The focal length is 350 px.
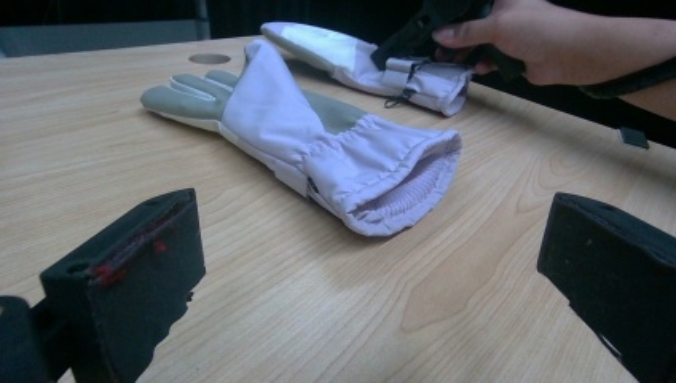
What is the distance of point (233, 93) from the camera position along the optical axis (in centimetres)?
24.5

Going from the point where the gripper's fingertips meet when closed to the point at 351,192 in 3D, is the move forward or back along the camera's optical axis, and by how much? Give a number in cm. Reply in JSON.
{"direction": "forward", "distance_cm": 6.1}

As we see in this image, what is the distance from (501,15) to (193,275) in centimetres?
33.4

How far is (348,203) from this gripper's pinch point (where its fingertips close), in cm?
5.6

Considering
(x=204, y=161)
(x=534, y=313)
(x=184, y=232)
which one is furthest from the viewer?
(x=204, y=161)

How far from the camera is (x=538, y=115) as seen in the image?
14.80 inches

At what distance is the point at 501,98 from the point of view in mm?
415

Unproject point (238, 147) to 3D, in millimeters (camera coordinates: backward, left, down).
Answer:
(-259, 75, -33)

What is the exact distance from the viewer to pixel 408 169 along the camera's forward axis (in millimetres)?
190

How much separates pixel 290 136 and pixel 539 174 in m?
0.198

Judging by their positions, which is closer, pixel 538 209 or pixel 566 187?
pixel 538 209

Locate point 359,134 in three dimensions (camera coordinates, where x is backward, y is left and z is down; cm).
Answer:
(-21.7, -1.3, -3.6)

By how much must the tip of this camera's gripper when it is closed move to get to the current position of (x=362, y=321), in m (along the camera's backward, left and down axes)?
(-0.035, -0.001, 0.048)

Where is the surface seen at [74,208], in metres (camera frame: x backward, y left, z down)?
(-0.187, 0.144, 0.009)

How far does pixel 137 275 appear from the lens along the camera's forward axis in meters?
0.062

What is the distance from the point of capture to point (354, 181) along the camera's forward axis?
0.598 ft

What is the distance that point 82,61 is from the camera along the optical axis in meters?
0.380

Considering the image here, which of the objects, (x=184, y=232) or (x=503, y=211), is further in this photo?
(x=503, y=211)

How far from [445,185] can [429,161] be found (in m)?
0.024

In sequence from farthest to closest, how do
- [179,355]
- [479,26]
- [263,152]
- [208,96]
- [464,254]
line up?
[479,26]
[208,96]
[263,152]
[464,254]
[179,355]

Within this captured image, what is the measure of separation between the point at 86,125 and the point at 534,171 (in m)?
0.351

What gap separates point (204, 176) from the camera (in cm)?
22.4

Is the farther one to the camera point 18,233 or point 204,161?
point 204,161

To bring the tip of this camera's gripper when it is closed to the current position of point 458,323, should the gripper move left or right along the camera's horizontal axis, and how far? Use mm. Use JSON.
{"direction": "right", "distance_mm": 43}

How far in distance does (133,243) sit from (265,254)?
11.4cm

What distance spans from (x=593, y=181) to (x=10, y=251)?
0.370 metres

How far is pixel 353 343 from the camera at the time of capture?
0.457ft
